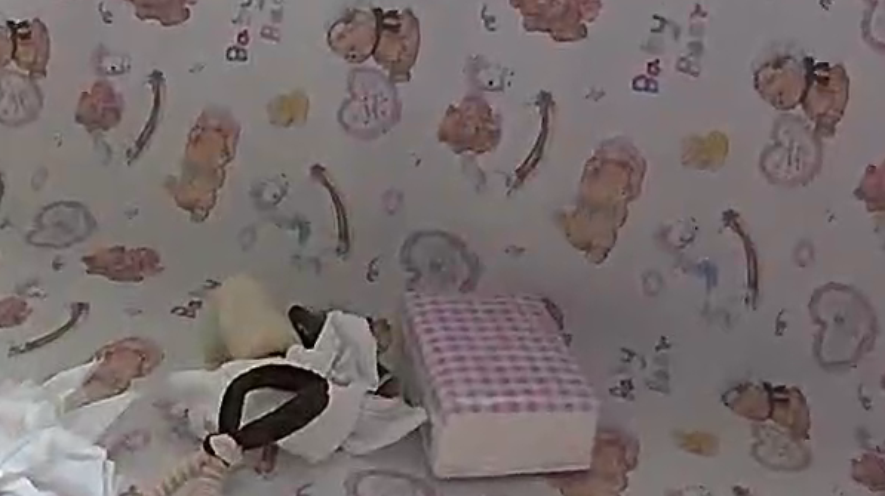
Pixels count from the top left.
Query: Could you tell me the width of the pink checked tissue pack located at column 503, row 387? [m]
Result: roughly 0.054 m
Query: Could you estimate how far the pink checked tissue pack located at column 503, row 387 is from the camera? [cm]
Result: roughly 27.7 cm
